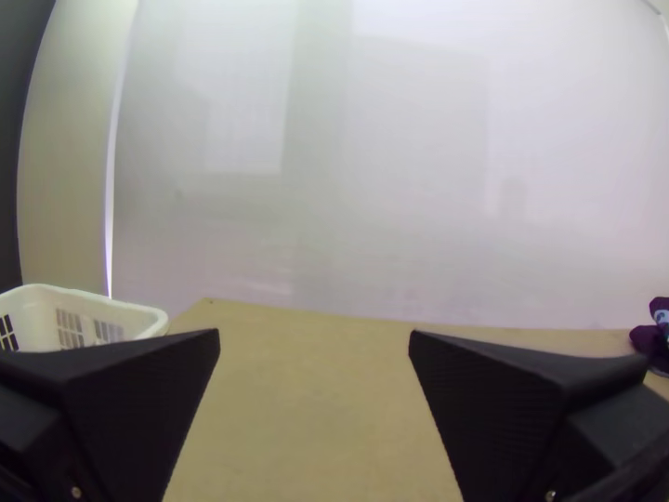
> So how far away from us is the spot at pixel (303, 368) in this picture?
Along the camera's viewing axis, the spot at pixel (303, 368) is 324 millimeters out.
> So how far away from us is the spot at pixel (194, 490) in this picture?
Along the camera's viewing axis, the spot at pixel (194, 490) is 151 millimeters out.
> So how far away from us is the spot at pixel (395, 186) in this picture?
Along the camera's viewing axis, the spot at pixel (395, 186) is 636 millimeters out.
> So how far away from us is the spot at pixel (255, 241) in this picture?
Along the camera's viewing axis, the spot at pixel (255, 241) is 670 millimeters out.
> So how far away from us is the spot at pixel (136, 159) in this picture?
Along the camera's viewing axis, the spot at pixel (136, 159) is 649 millimeters out.
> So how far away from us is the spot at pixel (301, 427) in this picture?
Along the camera's viewing axis, the spot at pixel (301, 427) is 235 millimeters out.
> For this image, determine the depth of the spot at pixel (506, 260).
The range from the camera to the spot at pixel (506, 260) is 652 millimeters.
